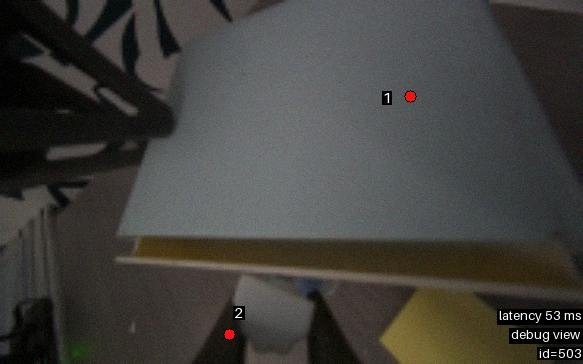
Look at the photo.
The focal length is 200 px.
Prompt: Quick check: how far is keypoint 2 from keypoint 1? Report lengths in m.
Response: 0.096

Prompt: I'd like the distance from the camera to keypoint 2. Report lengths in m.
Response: 0.067

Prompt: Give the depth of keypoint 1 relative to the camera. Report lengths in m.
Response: 0.069

